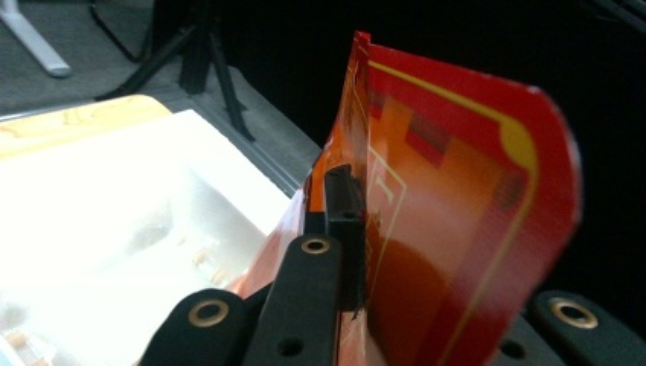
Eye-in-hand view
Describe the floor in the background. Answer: The floor is grey, with dark stand legs resting on it.
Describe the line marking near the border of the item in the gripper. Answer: A thin yellow line along the edge
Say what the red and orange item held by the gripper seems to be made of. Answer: It seems to be made of thin, glossy printed card or plastic.
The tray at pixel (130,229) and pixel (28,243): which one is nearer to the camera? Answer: Pixel (28,243)
